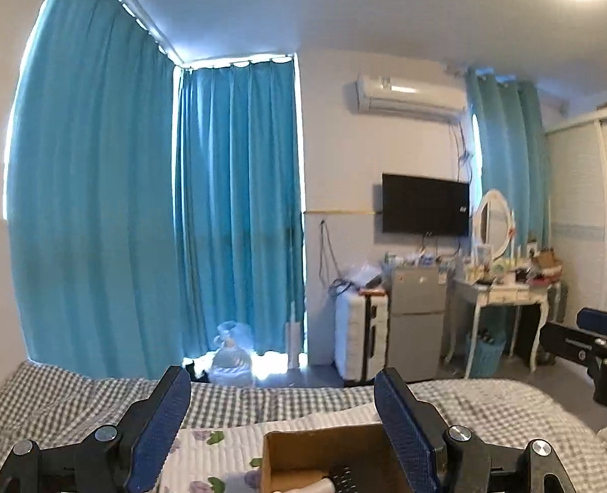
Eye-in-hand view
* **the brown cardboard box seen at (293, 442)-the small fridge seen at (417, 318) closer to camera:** brown cardboard box
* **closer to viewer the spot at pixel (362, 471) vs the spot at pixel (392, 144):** spot at pixel (362, 471)
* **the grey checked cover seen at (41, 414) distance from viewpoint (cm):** 43.7
